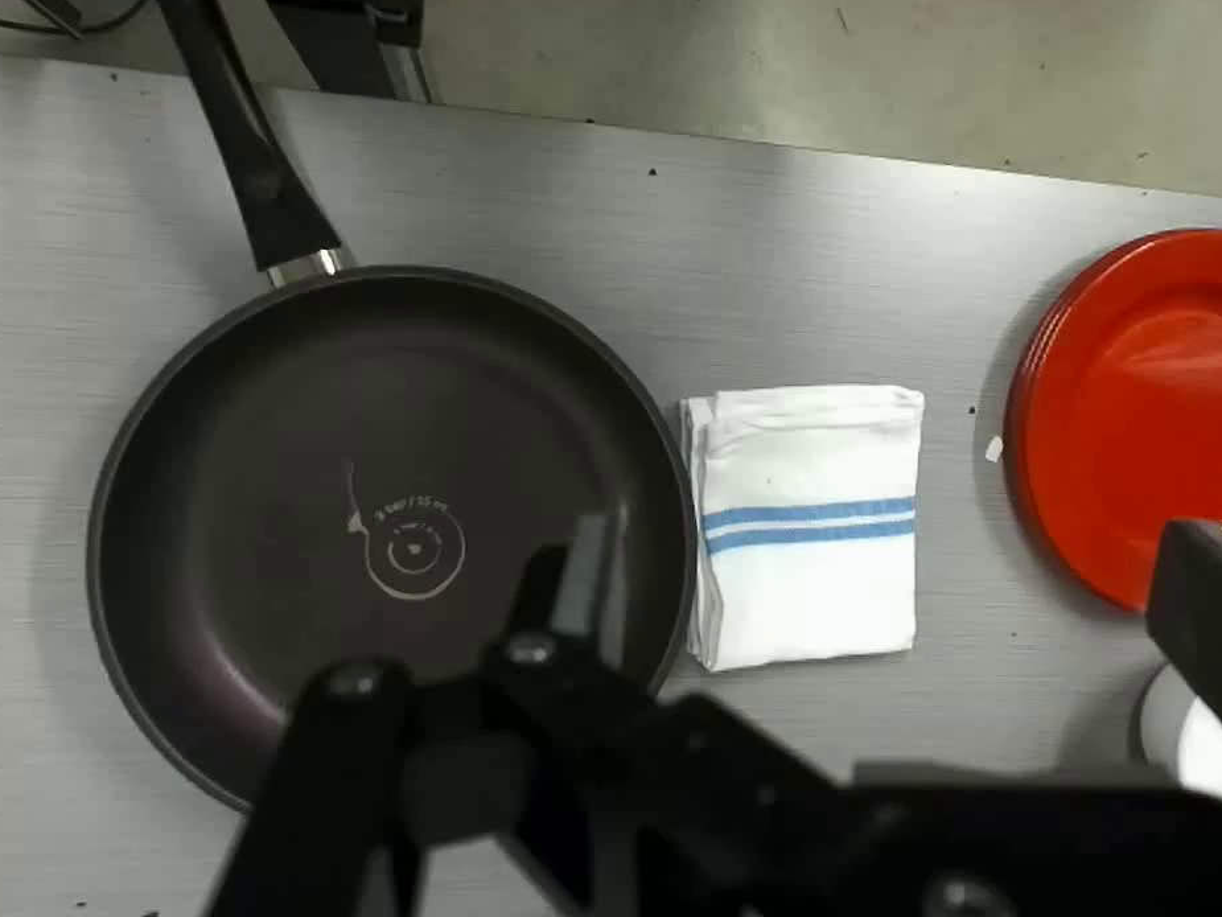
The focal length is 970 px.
A string stretched from the towel at (802,452) to the pan at (379,436) would measure 0.24 m.
For the towel at (802,452), the width is 0.13 m.
